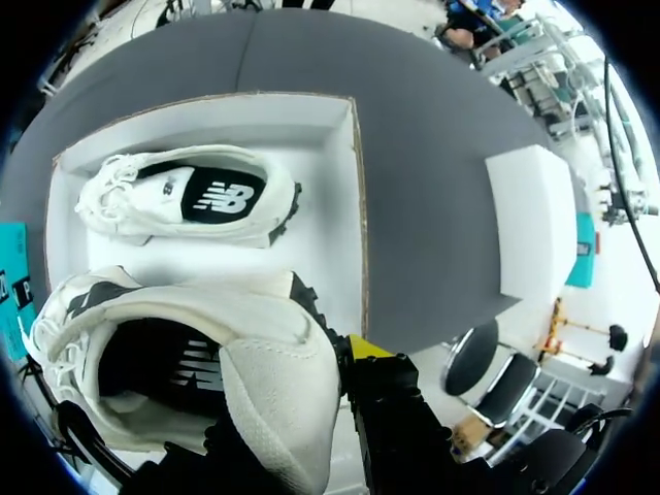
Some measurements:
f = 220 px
What's the distance to the spot at (457, 89) from the camera position?
I'd say 12.9in.
What's the distance to the spot at (268, 135) from the camera position?
I'd say 8.2in.
What's the distance to the spot at (253, 195) from the camera position?
I'd say 7.8in.
What's the distance to the spot at (234, 256) from the camera position?
I'd say 9.2in.
